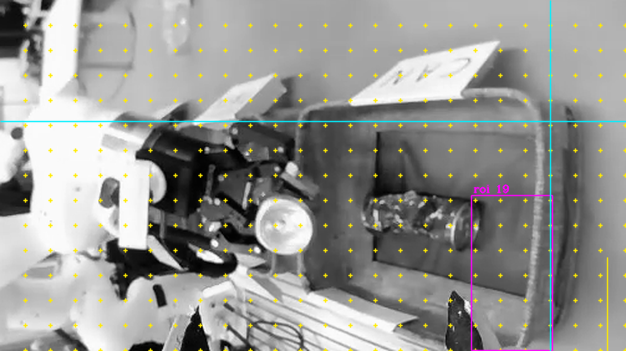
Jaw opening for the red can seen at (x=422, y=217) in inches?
approximately 1.7 inches

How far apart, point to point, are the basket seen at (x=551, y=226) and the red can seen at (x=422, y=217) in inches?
approximately 6.0 inches

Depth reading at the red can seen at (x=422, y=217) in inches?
approximately 18.1 inches

